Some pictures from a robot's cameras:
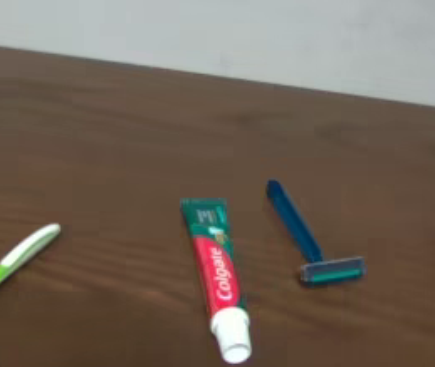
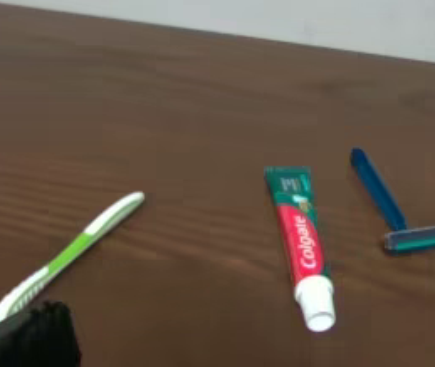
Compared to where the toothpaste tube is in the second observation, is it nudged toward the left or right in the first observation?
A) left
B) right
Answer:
A
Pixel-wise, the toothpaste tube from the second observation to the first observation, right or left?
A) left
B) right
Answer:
A
